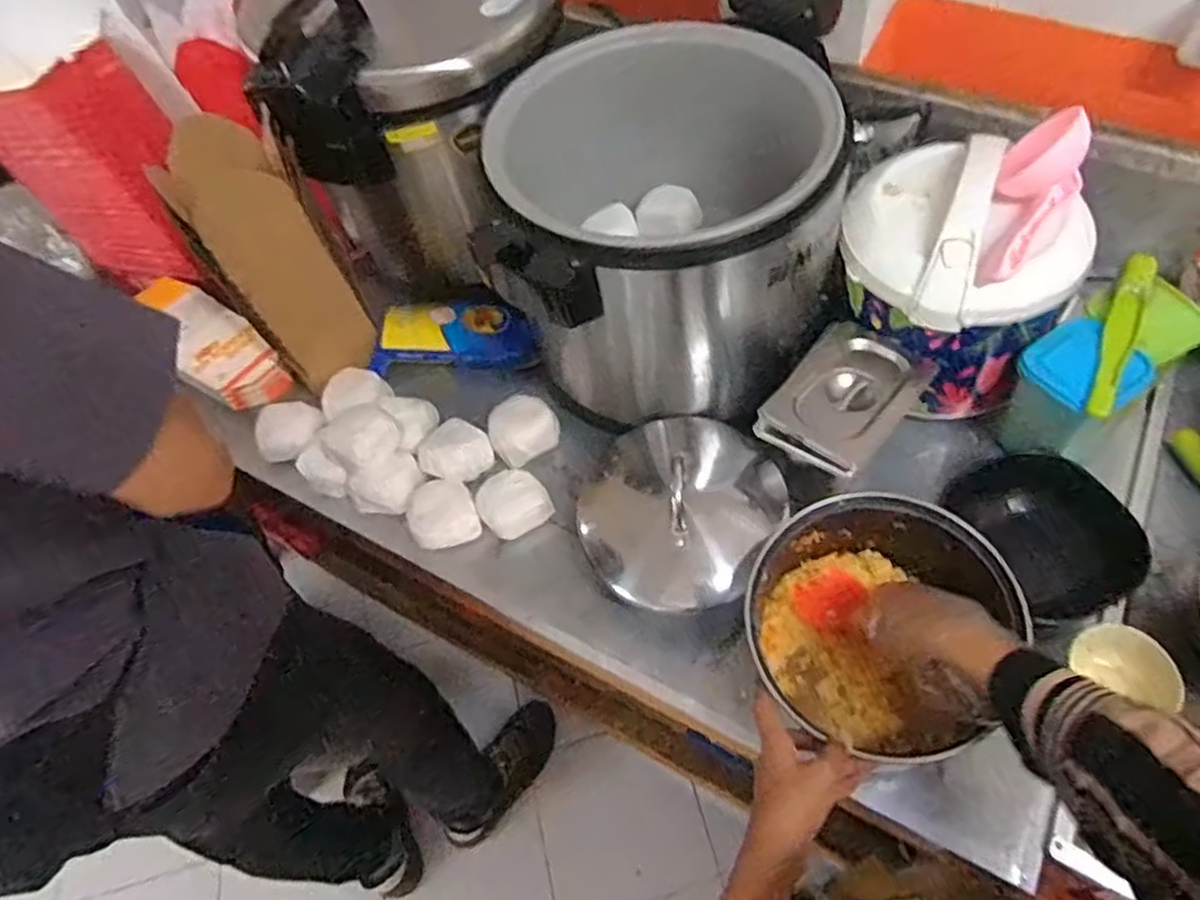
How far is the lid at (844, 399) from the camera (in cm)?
75.5
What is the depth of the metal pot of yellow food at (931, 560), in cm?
68.9
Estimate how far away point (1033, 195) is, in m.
0.684
